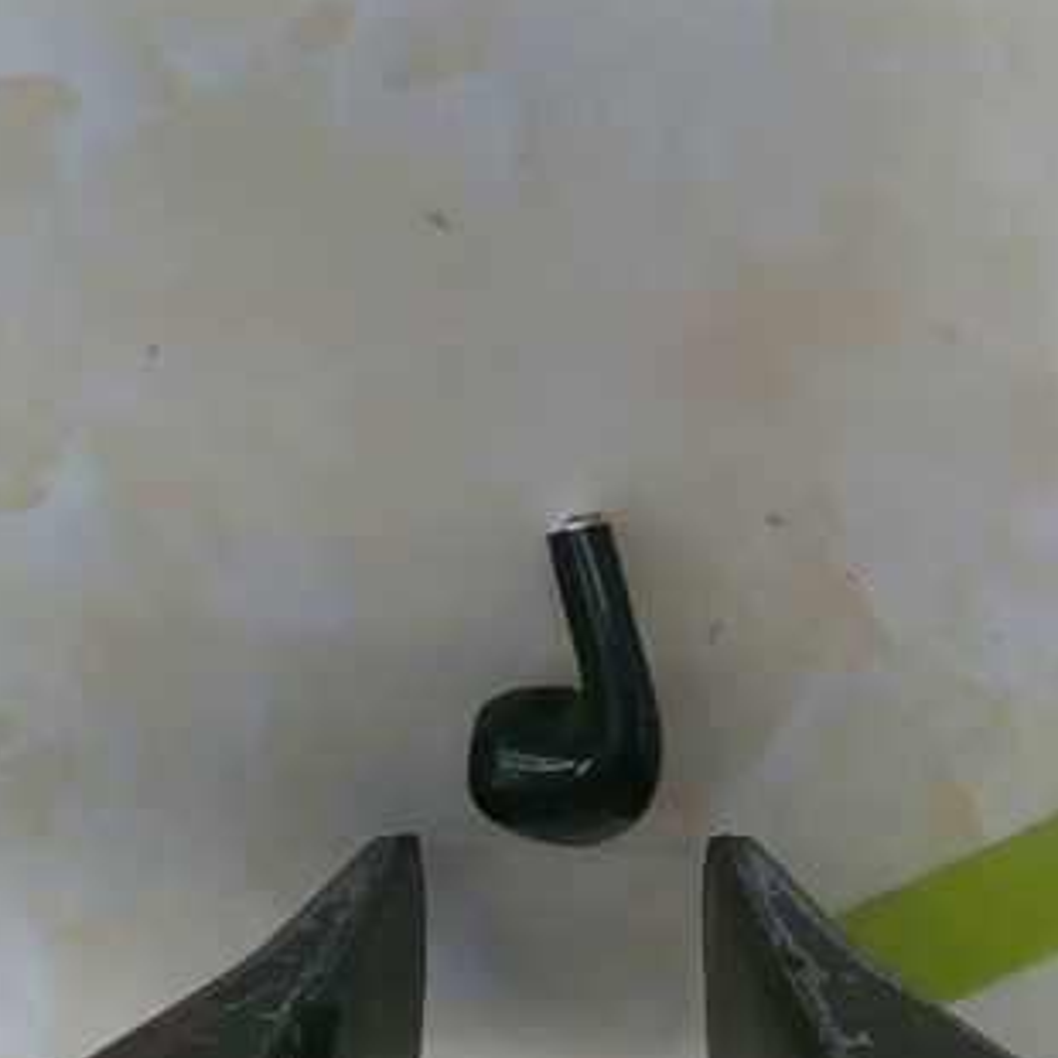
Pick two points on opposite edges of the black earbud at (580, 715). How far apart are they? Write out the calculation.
Physical size ≈ 2.6 cm
Edges: (531, 838), (627, 601)
Size in the image = √((627 - 531)² + (838 - 601)²) = 256 px
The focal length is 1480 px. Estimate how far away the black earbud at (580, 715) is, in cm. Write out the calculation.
Depth = focal length · physical size / size in the image = 1480 · 2.6 / 256 = 15.0 cm
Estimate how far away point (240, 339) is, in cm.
12.6
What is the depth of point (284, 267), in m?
0.124
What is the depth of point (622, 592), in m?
0.142
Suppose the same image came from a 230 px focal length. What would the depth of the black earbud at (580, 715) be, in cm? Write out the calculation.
Depth = focal length · physical size / size in the image = 230 · 2.6 / 256 = 2.3 cm
